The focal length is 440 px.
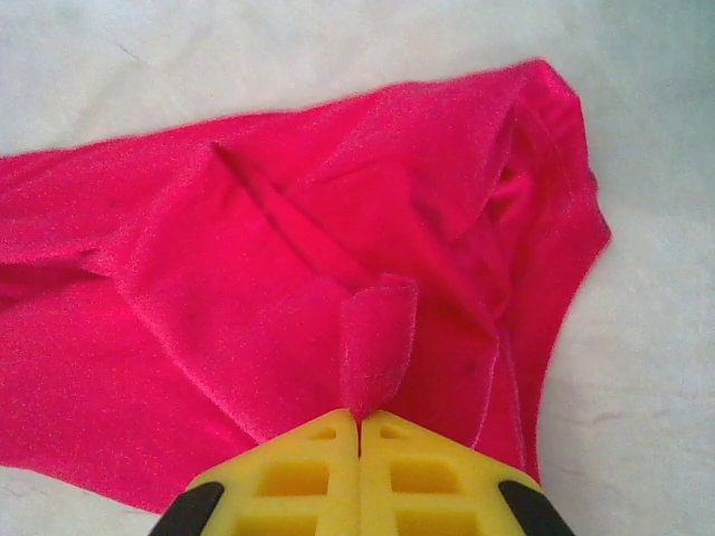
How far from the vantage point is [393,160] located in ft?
0.67

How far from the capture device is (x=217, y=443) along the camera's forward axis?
0.23m

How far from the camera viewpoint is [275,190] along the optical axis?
23.3cm

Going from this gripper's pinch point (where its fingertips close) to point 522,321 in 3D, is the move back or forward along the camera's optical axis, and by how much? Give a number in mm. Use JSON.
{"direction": "forward", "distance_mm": 95}

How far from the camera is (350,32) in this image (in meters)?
0.23

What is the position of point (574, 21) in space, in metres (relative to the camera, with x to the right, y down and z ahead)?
(0.100, -0.111, 0.195)

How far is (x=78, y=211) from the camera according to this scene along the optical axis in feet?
0.90

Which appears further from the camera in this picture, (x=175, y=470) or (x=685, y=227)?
(x=175, y=470)

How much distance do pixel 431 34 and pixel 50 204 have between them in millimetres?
256

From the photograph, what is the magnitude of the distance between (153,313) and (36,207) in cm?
12.7

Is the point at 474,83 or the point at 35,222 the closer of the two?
the point at 474,83

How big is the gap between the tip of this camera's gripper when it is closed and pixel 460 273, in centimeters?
11.5

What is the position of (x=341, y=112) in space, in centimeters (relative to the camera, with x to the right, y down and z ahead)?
(-0.6, -8.1, 22.5)

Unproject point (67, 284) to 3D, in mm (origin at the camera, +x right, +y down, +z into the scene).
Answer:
(-183, 9, 280)

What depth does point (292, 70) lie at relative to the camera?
245 mm

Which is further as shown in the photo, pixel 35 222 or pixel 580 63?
pixel 35 222

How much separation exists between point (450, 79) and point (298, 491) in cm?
19.6

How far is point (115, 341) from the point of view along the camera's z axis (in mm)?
268

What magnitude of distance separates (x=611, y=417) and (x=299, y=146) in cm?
19.1

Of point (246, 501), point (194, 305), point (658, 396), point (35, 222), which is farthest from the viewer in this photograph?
point (35, 222)

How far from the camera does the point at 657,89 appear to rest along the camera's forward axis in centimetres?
18.2

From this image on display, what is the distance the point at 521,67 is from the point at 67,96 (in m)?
0.30

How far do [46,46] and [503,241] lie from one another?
0.35 metres

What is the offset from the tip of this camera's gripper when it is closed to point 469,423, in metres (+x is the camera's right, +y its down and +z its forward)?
(0.046, 0.028, 0.085)

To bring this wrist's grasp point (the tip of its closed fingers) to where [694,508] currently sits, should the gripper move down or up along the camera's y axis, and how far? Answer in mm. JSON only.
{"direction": "down", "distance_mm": 56}

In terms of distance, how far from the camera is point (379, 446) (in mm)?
74

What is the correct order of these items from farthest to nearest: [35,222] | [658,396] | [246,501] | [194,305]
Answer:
[35,222] → [194,305] → [658,396] → [246,501]
